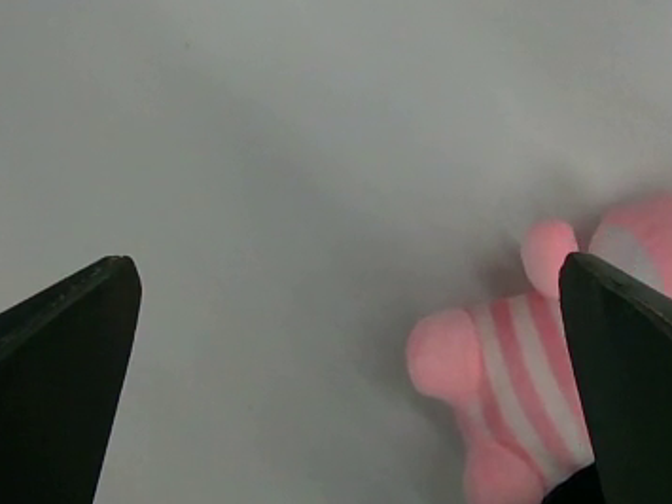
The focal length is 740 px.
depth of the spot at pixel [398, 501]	41.7cm
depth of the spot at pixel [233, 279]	43.3cm
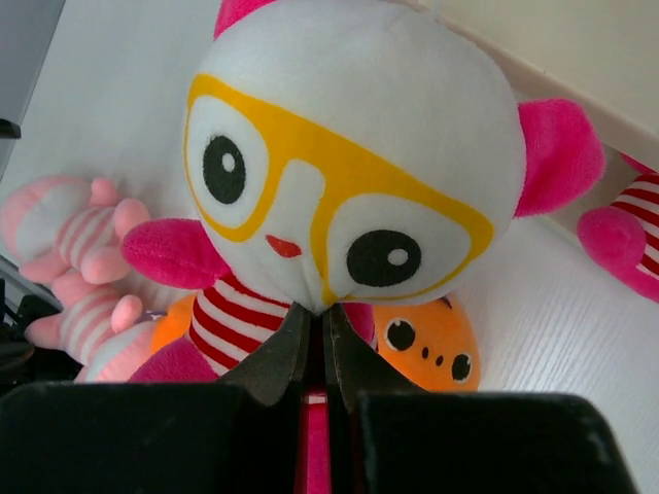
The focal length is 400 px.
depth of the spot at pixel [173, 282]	15.6cm
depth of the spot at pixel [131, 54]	49.7cm
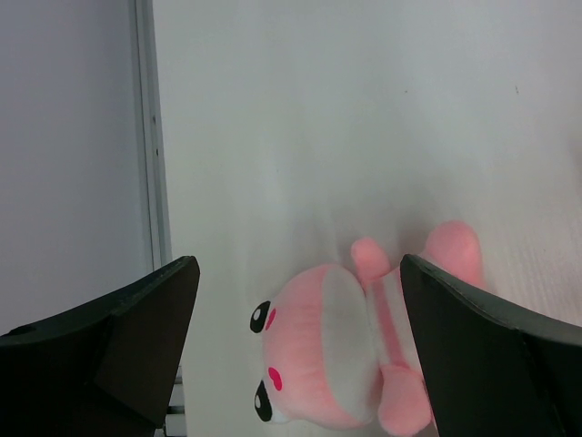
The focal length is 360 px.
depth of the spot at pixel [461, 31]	30.3cm
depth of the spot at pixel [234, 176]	36.9cm
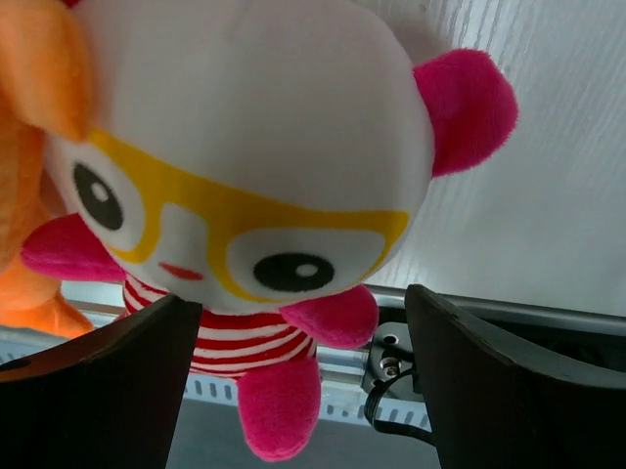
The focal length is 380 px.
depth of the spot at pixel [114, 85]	8.3cm
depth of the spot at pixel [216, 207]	8.8cm
